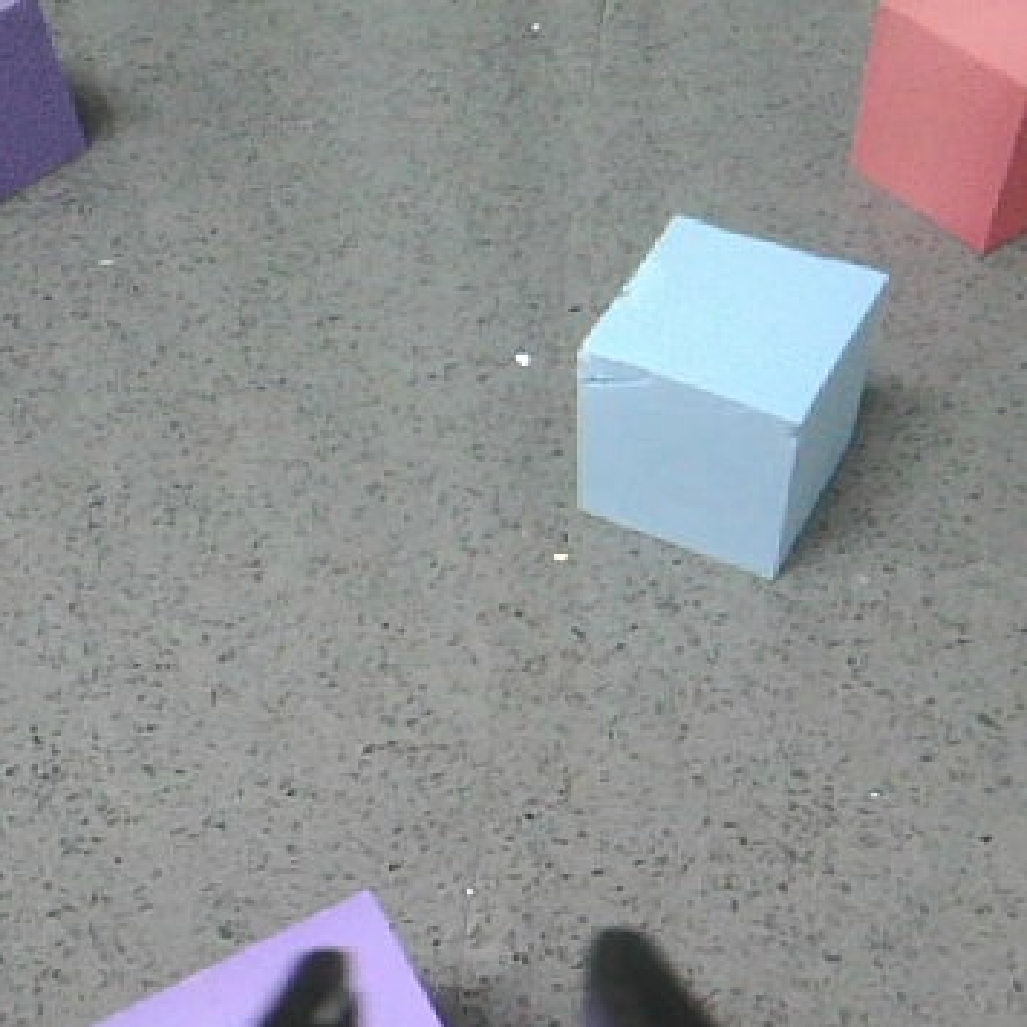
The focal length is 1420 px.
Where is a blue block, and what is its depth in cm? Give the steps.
Location: (722, 373)
Edges: (674, 542), (758, 241)
Size in the image = √((758 - 674)² + (542 - 241)²) = 313 px
Physical size ≈ 8.2 cm
Depth = focal length × physical size / size in the image = 1420 × 8.2 / 313 = 37.2 cm
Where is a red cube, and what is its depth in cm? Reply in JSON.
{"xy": [999, 102], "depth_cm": 42.3}
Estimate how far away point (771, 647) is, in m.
0.375
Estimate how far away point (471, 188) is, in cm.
49.6
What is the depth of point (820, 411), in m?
0.357
